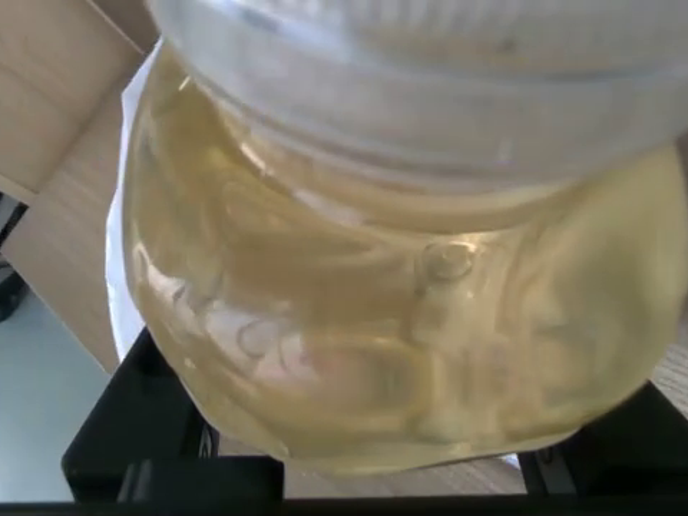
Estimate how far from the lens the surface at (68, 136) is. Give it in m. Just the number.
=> 0.6
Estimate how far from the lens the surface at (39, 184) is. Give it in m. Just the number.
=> 0.6
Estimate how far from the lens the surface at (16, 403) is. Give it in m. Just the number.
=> 1.5
